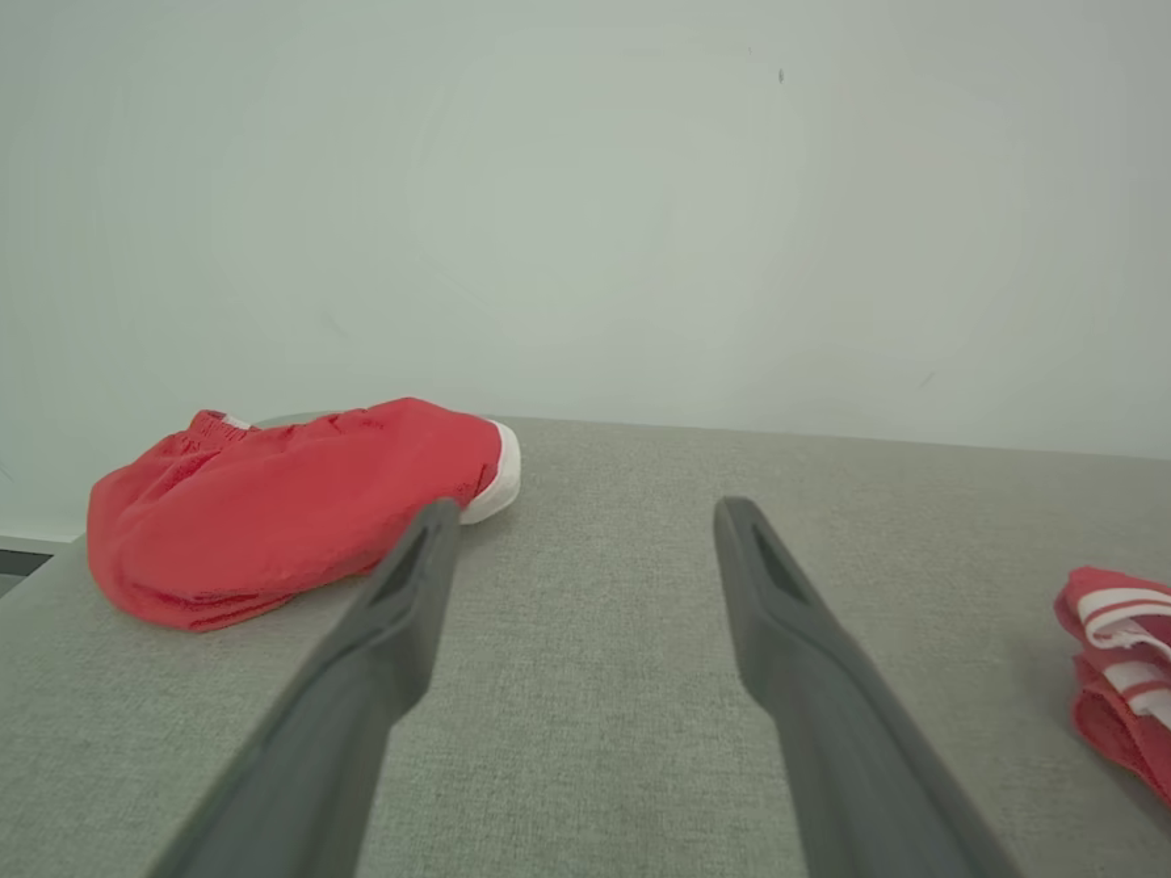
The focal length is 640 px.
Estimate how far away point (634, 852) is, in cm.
19.7
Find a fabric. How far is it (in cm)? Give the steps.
Pixel: (248, 513)
Edge pixels: (91, 567), (477, 416)
Apparent size = sqrt((477 - 91)**2 + (567 - 416)**2) = 414 px
Physical size ~ 19.2 cm
Distance from the camera = focal length * physical size / apparent size = 640 * 19.2 / 414 = 29.7 cm
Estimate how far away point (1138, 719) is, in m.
0.208
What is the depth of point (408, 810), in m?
0.208
